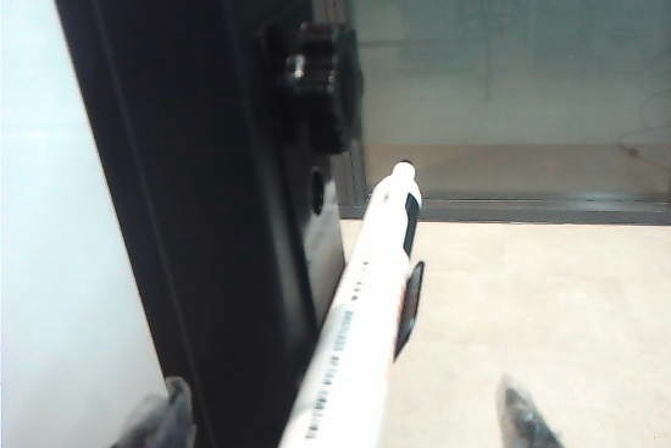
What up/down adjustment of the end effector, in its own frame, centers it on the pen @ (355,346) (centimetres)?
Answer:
up 0.7
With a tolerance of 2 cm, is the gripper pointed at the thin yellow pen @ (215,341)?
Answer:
Not in this picture.
